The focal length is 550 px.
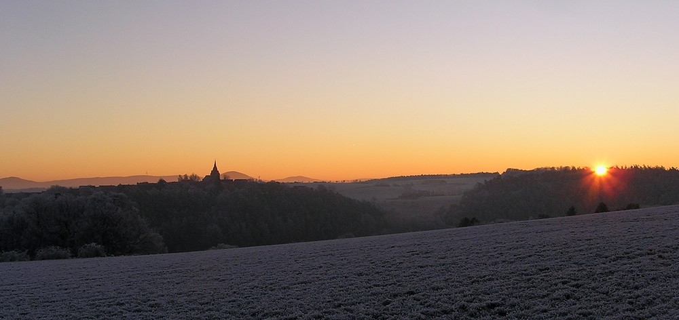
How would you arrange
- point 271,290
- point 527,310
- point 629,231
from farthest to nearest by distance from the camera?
1. point 629,231
2. point 271,290
3. point 527,310

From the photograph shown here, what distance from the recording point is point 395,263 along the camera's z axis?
933 inches

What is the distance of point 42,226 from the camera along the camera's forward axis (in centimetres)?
5756

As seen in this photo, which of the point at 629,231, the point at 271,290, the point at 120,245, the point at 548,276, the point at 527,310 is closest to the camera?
the point at 527,310

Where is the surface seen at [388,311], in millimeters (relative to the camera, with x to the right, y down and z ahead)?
(1408, 4402, 15961)

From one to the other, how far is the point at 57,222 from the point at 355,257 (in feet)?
144

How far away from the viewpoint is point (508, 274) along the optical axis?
1862 cm

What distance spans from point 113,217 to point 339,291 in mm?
46461

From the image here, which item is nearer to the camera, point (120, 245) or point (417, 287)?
point (417, 287)

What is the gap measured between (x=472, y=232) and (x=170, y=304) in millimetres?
20201

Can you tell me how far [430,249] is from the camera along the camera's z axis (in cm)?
2705

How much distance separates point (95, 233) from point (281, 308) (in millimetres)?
46222

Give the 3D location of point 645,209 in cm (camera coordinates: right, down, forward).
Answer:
(2281, 367, 4103)

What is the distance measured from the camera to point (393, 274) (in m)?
21.0

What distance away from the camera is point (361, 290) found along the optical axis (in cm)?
1877

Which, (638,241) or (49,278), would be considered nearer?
(638,241)

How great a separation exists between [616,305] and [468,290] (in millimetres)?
4436

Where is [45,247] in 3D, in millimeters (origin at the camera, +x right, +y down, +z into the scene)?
(-29169, 8734, 54656)

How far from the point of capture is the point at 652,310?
1302 centimetres

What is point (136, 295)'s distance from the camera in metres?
21.7

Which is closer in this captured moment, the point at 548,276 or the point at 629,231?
the point at 548,276

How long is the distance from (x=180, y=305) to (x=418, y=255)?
11183 mm

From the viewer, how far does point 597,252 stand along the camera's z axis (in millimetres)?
20453
